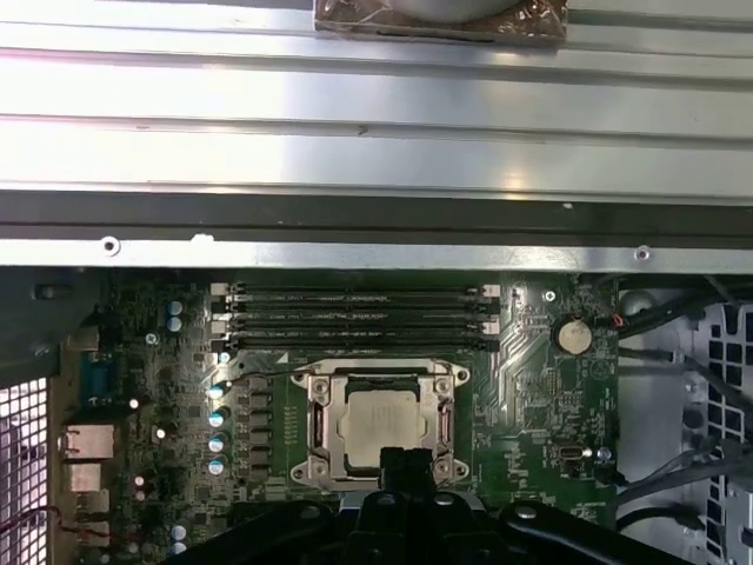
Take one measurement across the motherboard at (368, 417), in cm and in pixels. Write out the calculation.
Actual size: about 30.3 cm
Edges: (73, 417), (617, 417)
Size in pixels = 617 - 73 = 544 px
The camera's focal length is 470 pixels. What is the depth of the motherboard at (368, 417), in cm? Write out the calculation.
Depth = focal length * actual size / size in pixels = 470 * 30.3 / 544 = 26.2 cm
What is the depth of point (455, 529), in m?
0.101
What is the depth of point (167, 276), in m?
0.261
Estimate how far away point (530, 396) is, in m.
0.276
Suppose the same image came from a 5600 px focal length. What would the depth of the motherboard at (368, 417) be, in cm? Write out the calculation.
Depth = focal length * actual size / size in pixels = 5600 * 30.3 / 544 = 311.9 cm
